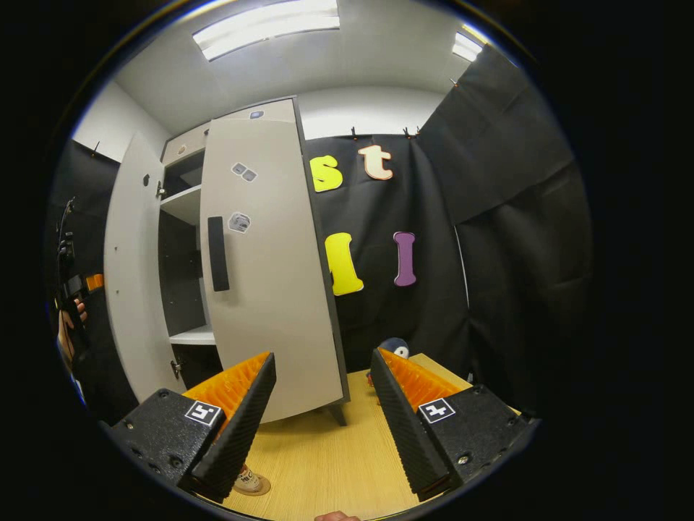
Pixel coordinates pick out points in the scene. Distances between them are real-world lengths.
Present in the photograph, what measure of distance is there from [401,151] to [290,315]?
121.8 cm

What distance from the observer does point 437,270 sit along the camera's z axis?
104.3 centimetres

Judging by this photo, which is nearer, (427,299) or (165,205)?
(165,205)

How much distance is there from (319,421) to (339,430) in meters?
0.081

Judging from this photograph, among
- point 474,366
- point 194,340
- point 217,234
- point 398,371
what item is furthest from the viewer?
point 474,366

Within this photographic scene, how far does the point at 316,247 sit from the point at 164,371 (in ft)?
1.975

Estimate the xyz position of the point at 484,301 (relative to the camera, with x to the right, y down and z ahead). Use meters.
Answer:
(0.705, 0.207, 0.902)

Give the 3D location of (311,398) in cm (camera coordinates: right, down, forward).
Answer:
(-6.1, 30.9, 34.6)

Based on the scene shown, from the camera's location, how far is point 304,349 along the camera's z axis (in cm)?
36.5

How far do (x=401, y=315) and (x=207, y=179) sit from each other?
38.64 inches

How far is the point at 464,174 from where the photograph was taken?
33.71 inches

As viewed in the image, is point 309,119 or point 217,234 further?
point 309,119

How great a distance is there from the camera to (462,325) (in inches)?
40.12

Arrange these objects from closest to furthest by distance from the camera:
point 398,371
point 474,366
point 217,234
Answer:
1. point 398,371
2. point 217,234
3. point 474,366

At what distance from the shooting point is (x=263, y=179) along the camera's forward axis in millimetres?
380

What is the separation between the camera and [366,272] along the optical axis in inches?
39.32

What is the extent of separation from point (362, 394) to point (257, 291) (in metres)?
0.530

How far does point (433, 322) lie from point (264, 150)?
1.080 m

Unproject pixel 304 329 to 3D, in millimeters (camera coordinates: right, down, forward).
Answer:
(-74, 141, 373)

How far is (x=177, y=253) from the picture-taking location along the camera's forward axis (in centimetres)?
61.6

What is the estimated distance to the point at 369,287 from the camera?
39.05 inches

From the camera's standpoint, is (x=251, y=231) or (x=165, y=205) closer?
(x=251, y=231)

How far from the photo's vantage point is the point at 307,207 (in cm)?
42.5
